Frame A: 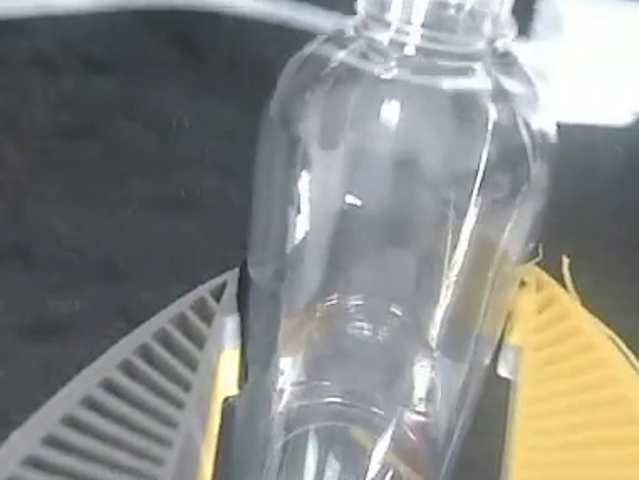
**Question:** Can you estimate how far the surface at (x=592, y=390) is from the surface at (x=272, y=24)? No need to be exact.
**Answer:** roughly 10 cm

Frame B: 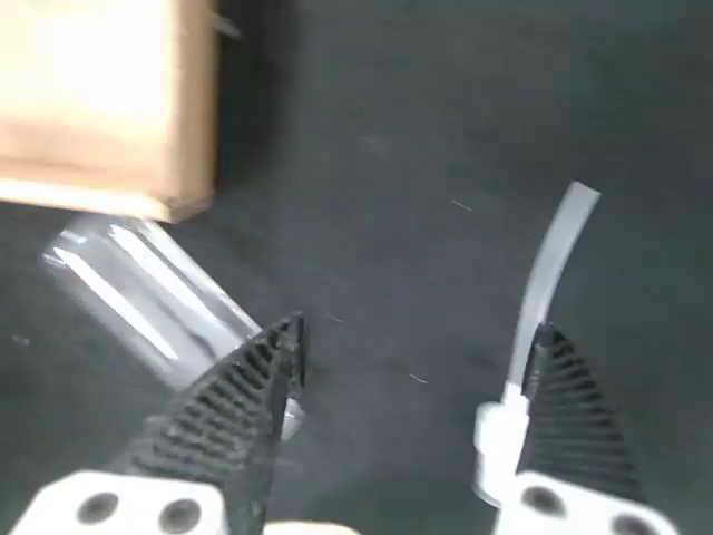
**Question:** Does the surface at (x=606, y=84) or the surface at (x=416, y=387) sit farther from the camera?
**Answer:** the surface at (x=416, y=387)

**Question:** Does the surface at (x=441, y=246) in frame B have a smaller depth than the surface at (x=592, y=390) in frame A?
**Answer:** nope

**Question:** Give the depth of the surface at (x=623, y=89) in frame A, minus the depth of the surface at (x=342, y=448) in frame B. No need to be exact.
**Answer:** -9 cm

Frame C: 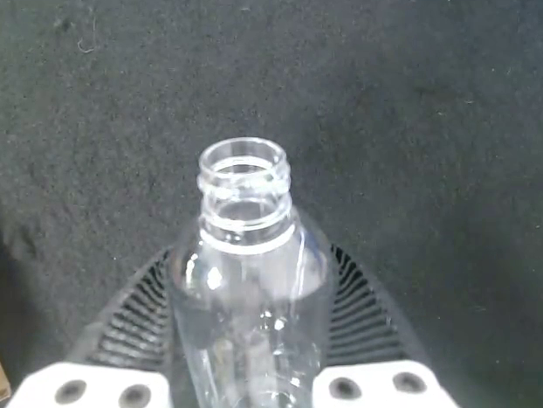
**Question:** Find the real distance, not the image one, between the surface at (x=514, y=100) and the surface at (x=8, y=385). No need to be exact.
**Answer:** roughly 29 cm

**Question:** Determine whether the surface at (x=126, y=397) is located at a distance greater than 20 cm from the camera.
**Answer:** nope

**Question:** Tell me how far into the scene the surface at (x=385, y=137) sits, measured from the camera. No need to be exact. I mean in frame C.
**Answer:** roughly 20 cm

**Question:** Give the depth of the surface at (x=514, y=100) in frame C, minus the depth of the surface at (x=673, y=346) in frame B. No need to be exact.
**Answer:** -3 cm

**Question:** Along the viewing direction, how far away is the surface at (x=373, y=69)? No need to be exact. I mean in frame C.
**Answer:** roughly 20 cm

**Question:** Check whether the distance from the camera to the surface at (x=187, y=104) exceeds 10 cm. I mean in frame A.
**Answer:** yep

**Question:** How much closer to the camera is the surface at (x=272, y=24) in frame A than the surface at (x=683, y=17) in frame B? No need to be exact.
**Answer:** 3 cm

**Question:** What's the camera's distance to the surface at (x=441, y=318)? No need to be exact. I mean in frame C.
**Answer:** roughly 19 cm

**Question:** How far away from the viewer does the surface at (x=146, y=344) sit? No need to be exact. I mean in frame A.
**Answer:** roughly 11 cm

